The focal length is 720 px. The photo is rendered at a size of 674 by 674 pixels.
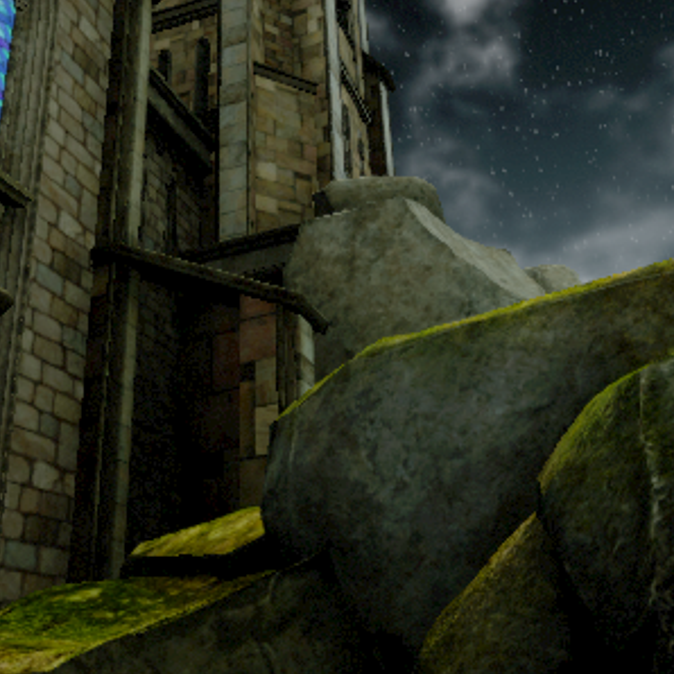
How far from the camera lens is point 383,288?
12383mm

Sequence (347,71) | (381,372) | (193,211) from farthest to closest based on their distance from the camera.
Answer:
(347,71)
(193,211)
(381,372)

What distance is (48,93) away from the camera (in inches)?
491

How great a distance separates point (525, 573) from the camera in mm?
3085

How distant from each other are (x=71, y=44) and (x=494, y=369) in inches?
453

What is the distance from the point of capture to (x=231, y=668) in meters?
4.00

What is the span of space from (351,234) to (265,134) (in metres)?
4.88

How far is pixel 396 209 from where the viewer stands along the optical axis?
516 inches

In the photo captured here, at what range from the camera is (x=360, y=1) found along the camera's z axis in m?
25.2

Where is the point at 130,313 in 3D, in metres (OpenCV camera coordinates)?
(-3.04, -0.30, 11.97)

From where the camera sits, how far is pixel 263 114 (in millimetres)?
17070

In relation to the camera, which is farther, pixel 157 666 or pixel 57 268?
pixel 57 268

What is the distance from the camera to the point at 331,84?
59.1 feet

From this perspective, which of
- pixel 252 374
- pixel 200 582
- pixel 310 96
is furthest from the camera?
pixel 310 96

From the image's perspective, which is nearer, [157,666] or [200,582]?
[157,666]

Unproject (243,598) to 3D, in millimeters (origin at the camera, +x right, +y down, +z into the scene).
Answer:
(-518, 1518, 4219)

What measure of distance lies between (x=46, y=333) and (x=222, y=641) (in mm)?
7929

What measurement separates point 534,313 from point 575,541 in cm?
208

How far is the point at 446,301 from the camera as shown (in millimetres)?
11818

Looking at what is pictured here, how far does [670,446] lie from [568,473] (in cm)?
55

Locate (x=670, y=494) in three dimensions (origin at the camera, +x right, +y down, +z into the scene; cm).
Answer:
(105, 49, 210)

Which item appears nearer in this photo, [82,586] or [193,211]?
[82,586]

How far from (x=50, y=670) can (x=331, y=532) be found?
1610 mm
